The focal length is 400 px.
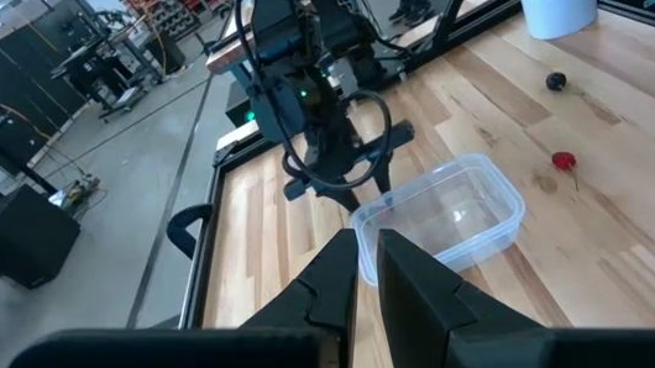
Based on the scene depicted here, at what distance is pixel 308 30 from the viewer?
0.397 m

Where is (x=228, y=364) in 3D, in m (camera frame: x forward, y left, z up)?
(0.036, 0.009, -0.016)

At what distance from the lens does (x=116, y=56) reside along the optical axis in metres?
5.377

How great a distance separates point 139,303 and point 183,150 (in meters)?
1.737

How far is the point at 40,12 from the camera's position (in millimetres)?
5018

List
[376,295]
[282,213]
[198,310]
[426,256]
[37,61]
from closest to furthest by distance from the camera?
[426,256] < [376,295] < [198,310] < [282,213] < [37,61]

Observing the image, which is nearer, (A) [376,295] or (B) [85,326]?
(A) [376,295]

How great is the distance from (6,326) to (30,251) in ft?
1.787

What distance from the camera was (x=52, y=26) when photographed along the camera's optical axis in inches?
200.34

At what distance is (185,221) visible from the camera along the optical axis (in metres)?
0.722

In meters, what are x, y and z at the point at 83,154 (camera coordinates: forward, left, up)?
(5.109, 3.088, 0.368)

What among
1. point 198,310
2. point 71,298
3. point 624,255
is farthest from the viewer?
point 71,298

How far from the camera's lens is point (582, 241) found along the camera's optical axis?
14.52 inches

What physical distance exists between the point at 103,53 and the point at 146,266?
13.016ft

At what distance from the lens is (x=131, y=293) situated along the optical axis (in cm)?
245.6

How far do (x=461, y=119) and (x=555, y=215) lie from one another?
0.229 metres

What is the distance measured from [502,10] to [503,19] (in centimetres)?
1.6

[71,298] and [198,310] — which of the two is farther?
[71,298]

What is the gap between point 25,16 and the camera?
490.7 centimetres

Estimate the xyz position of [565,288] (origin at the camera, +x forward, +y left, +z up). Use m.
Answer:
(0.348, -0.211, -0.092)

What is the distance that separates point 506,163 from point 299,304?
0.476 meters

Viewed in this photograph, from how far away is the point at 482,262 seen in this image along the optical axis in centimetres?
40.7

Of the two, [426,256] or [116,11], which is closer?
[426,256]
